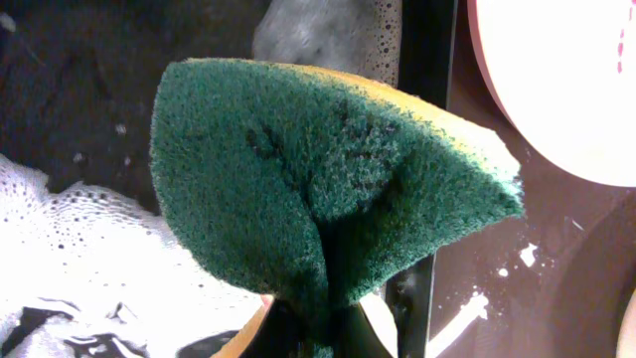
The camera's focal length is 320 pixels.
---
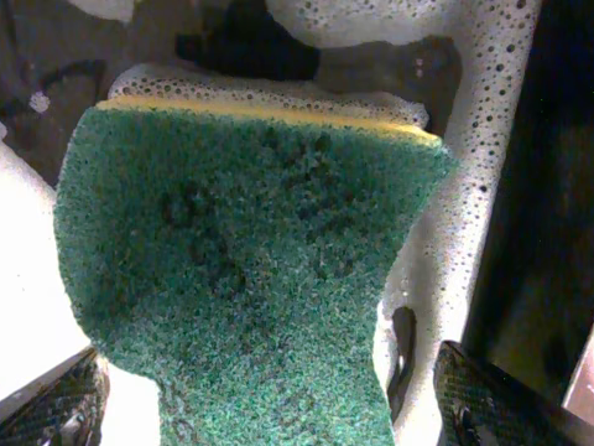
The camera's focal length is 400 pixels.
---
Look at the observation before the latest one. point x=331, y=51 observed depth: 5.1 inches
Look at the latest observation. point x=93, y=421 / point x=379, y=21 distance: 4.1 inches
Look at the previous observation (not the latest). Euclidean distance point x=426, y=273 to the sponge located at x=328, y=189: 3.8 inches
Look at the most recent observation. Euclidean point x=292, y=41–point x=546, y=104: 2.2 inches
